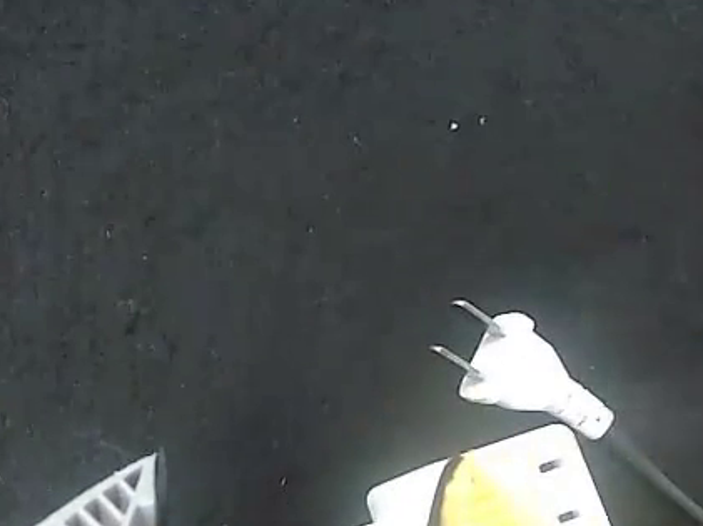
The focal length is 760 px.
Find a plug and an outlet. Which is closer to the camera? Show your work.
Plug: pixel (515, 373), depth ≈ 18.9 cm
Outlet: pixel (545, 456), depth ≈ 16.3 cm
Compare the depths: 16.3 < 18.9
Closer: outlet
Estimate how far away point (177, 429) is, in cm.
18.0
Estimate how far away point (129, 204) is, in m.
0.193
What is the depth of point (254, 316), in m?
0.190
